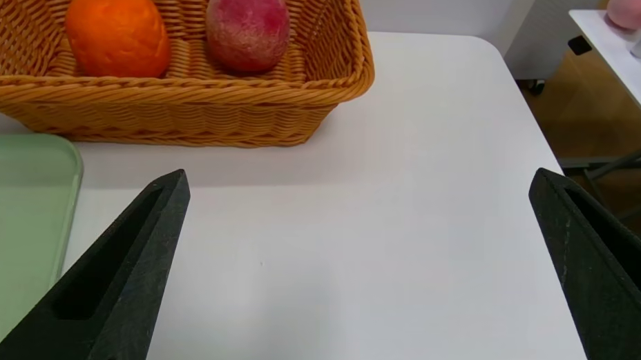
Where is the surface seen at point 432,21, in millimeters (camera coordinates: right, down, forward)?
(124, -176, 512)

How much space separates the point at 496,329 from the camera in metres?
0.305

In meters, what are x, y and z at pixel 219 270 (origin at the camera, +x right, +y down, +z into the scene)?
(-0.069, 0.063, 0.306)

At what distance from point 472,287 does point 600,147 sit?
1.663m

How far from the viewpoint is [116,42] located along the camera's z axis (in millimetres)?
335

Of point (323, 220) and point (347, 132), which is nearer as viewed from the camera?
point (323, 220)

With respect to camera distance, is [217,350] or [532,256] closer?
[217,350]

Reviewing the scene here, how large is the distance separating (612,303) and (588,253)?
0.042 feet

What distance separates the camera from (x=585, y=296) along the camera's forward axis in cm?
9.9

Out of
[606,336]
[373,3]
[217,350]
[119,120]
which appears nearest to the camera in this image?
[606,336]

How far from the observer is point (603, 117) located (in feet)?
5.904

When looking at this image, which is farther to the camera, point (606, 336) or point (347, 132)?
point (347, 132)

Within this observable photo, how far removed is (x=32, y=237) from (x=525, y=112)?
44.8 centimetres

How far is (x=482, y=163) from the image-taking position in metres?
0.408

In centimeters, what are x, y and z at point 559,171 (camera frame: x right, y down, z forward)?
(21.9, -0.8, 41.2)

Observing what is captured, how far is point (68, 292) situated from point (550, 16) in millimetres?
1741

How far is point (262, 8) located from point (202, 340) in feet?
0.845

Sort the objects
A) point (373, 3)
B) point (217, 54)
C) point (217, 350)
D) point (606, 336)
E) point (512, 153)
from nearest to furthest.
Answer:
point (606, 336), point (217, 350), point (217, 54), point (512, 153), point (373, 3)

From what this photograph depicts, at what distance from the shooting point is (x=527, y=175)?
405 mm

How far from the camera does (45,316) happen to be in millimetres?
76

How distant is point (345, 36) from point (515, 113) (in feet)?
0.678

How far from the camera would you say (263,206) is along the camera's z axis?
34.6 centimetres

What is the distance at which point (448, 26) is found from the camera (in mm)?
520
